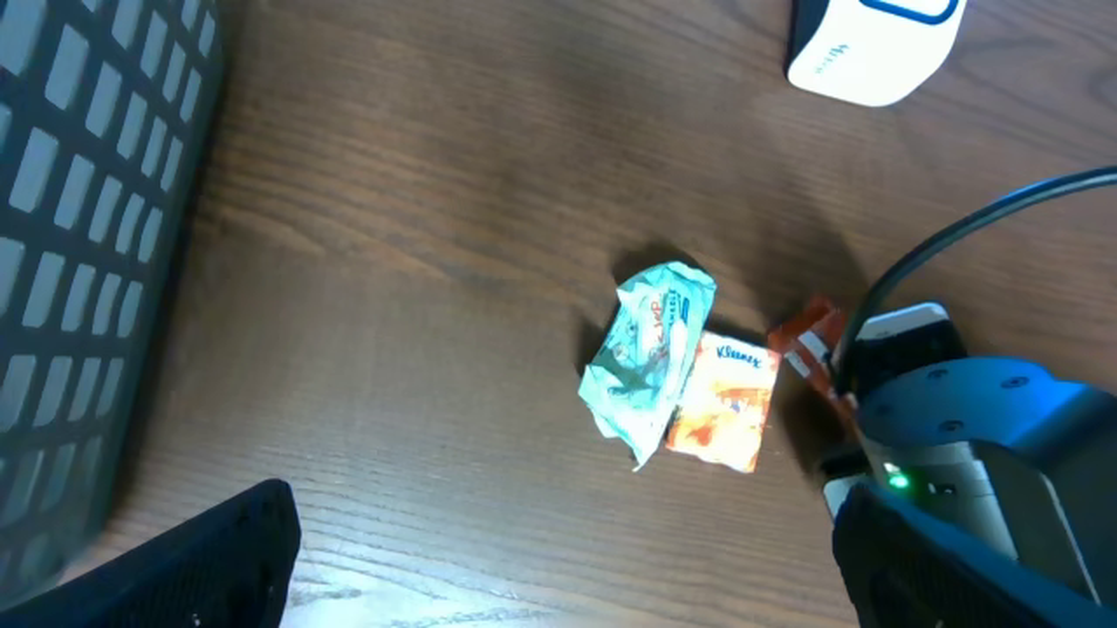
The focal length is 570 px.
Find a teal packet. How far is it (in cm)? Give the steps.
Pixel: (630, 391)
Endpoints: (611, 437), (681, 264)
Size in the image = sqrt((681 - 611)**2 + (437 - 264)**2) = 187 px
Physical size ~ 10.7 cm
Distance = focal length * physical size / size in the image = 570 * 10.7 / 187 = 32.6 cm
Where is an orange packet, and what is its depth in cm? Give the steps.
Pixel: (716, 435)
Endpoints: (708, 462), (744, 341)
Size in the image = sqrt((744 - 708)**2 + (462 - 341)**2) = 126 px
Physical size ~ 7.4 cm
Distance = focal length * physical size / size in the image = 570 * 7.4 / 126 = 33.5 cm
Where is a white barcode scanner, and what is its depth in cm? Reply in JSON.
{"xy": [870, 44], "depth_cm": 34.4}
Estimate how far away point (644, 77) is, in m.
0.379
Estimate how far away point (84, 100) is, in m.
0.203
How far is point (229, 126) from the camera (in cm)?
32.9
